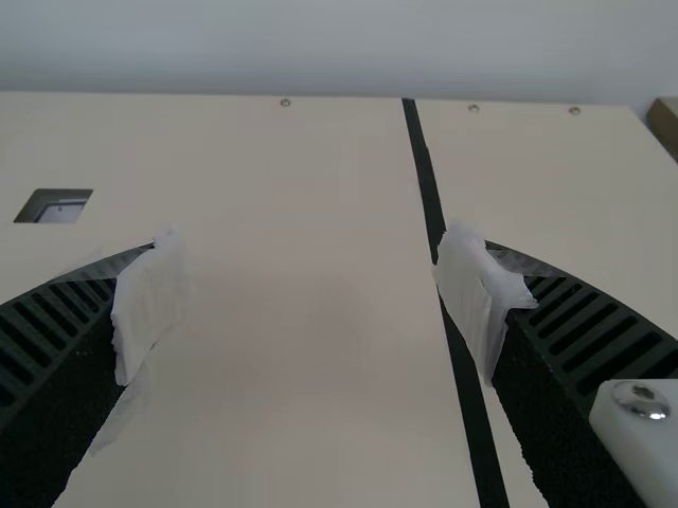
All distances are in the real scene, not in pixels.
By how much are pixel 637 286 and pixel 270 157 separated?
394mm

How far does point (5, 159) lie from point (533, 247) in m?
0.578

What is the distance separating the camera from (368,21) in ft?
1.756

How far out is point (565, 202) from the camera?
44.9cm

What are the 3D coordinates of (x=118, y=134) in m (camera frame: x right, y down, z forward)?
(-0.267, -0.143, 0.497)

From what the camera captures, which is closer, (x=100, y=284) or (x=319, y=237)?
(x=100, y=284)

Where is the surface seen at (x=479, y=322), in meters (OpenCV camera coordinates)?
(0.031, 0.016, 0.094)

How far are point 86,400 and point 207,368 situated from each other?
254 mm

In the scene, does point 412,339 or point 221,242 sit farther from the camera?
point 221,242

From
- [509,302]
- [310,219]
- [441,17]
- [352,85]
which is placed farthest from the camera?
[352,85]

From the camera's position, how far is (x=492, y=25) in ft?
1.771

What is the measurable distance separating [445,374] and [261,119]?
1.244 feet

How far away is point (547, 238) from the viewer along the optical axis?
415mm

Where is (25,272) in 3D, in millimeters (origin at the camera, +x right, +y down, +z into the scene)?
(-281, 17, 369)

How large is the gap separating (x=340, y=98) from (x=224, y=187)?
222 mm

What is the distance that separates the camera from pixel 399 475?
27.7 cm

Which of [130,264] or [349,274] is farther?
[349,274]

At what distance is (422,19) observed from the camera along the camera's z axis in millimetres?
535

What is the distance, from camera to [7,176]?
17.58 inches

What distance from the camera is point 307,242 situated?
40.2 centimetres

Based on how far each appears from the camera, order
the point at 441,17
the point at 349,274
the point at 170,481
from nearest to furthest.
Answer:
the point at 170,481 → the point at 349,274 → the point at 441,17

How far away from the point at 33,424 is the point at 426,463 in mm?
268

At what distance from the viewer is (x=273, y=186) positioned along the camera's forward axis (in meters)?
0.450
